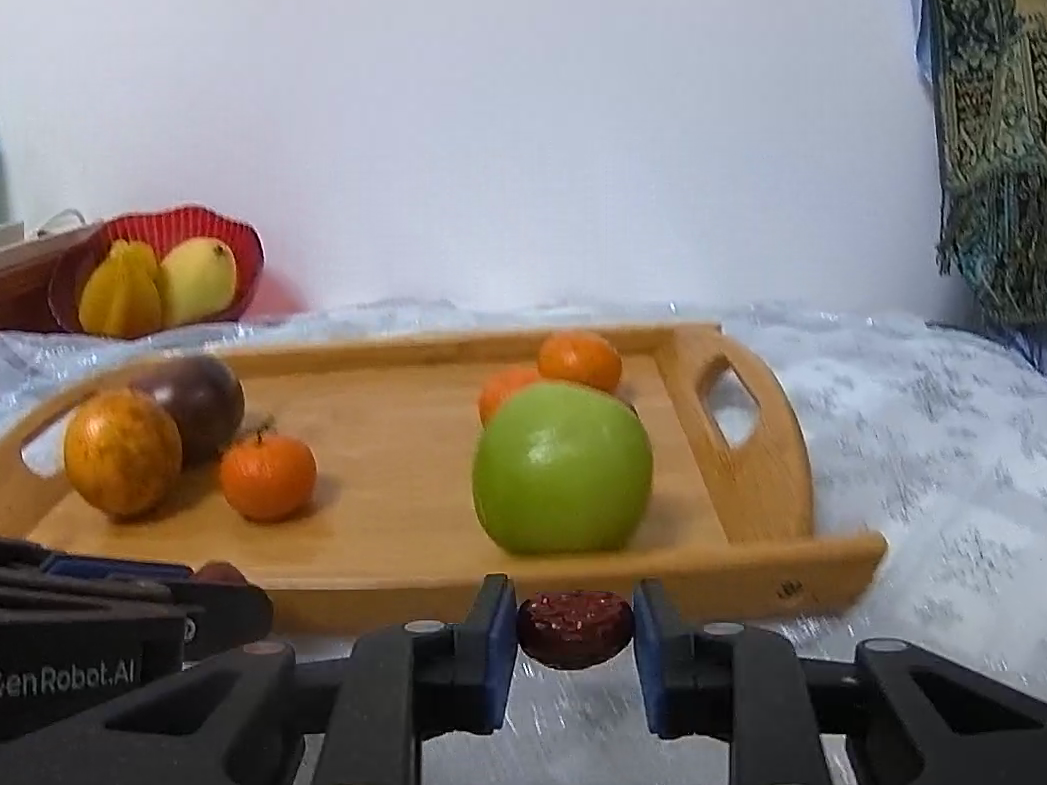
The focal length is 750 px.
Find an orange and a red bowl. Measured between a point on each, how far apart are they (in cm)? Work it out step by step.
Orange: at (570, 355), depth ≈ 36.0 cm
Red bowl: at (164, 228), depth ≈ 70.1 cm
Gap across the image ≈ 47.6 cm
Depth gap = 70.1 - 36.0 = 34.1 cm
Total distance = sqrt(gap across the image^2 + depth gap^2) = sqrt(47.6^2 + 34.1^2) = 58.6 cm
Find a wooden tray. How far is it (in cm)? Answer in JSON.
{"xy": [392, 544], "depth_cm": 26.6}
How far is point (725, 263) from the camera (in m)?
0.765
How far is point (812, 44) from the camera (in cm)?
67.8
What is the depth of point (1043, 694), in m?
0.186
